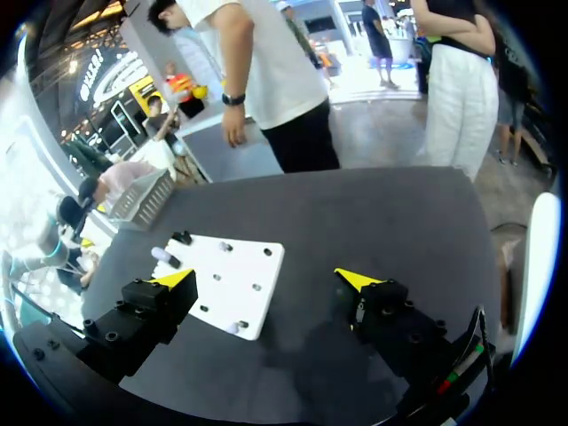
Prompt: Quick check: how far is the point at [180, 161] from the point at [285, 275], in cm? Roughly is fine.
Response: The distance is about 221 centimeters.

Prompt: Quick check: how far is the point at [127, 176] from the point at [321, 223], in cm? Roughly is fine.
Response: The distance is about 129 centimeters.

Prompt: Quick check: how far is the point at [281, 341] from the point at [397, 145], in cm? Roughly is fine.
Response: The distance is about 175 centimeters.

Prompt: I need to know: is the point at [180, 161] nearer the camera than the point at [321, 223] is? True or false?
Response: False

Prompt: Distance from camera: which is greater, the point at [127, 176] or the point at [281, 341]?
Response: The point at [127, 176] lies farther out.

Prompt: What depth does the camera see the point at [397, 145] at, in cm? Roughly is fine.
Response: That's 135 centimeters.

